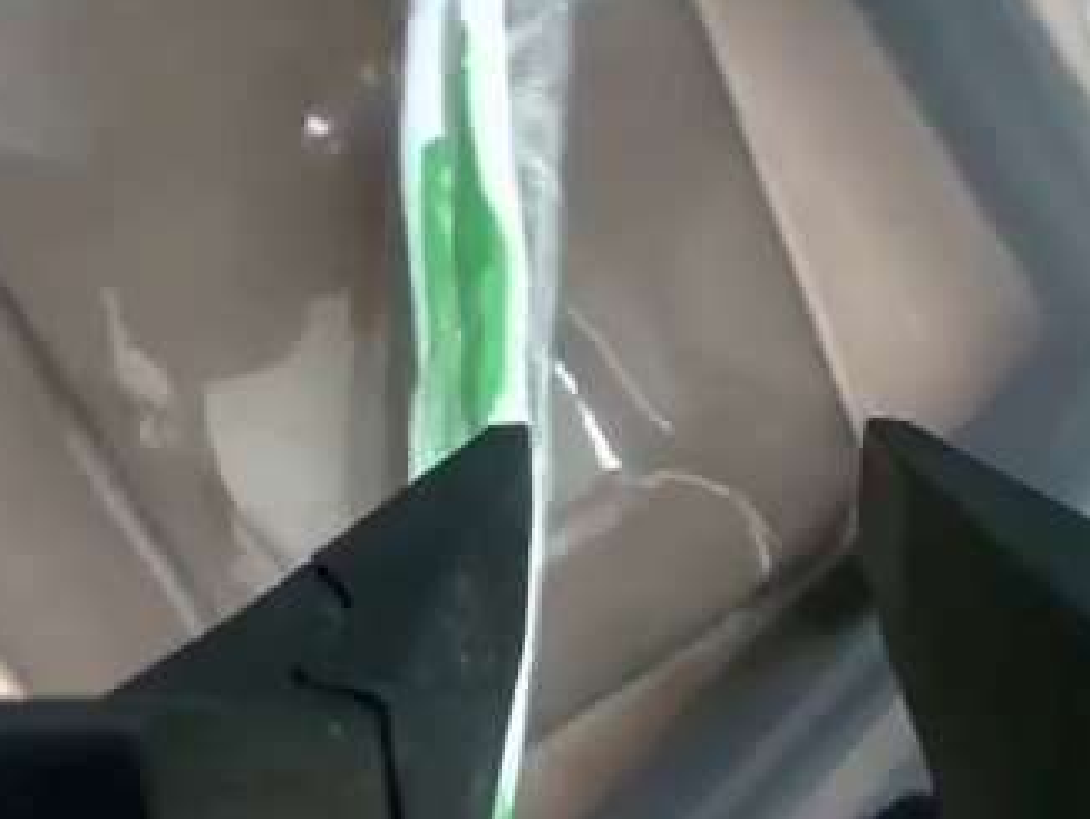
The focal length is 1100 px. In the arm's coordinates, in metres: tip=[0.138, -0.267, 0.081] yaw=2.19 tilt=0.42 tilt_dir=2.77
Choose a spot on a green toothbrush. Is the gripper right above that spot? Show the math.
Green toothbrush: pixel (473, 98)
Going straight down, the gripper lands at: (542, 365)
Offset right in the picture ≈ -0.010 m
Offset up in the picture ≈ 0.041 m
Picture right, in the arm's axes = (cos(yaw), sin(yaw)) = (cos(2.19), sin(2.19)) = (-0.580, 0.814)
Picture up, in the arm's axes = (-sin(yaw), cos(yaw)) = (-0.814, -0.580)
Move = offset right · picture right + offset up · picture up = -0.010 · (-0.580, 0.814) + 0.041 · (-0.814, -0.580) = (-0.028, -0.032) m
Target = tip + move = (0.138, -0.267) + (-0.028, -0.032) = (0.110, -0.299) m
Length of the move = √((-0.028)² + (-0.032)²) = 0.043 m
Lined up (within 0.02 m)? 0.043 ≥ 0.02, so no
